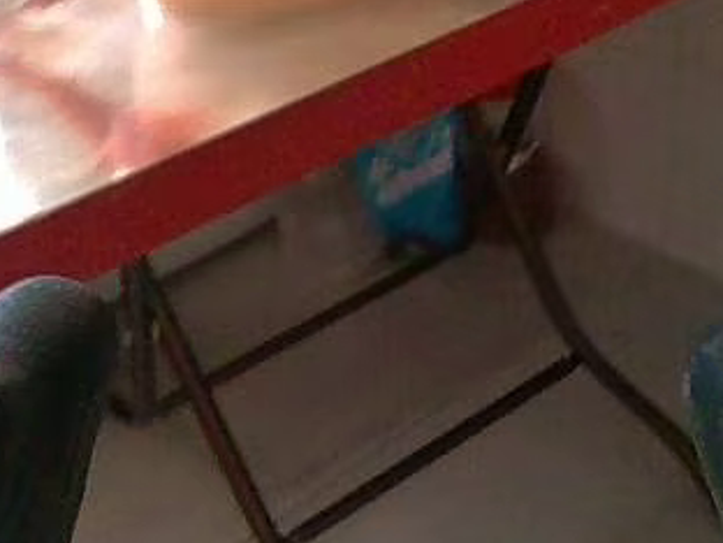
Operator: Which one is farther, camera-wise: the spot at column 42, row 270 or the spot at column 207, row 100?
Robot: the spot at column 207, row 100
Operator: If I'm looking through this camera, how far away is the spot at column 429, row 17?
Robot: 9.6 inches
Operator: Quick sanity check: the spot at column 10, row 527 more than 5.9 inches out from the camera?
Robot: no
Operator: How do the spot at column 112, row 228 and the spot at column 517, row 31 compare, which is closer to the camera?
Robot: the spot at column 112, row 228
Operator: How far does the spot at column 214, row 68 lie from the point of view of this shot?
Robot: 9.4 inches
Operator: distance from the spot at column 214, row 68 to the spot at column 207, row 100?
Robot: 0.7 inches
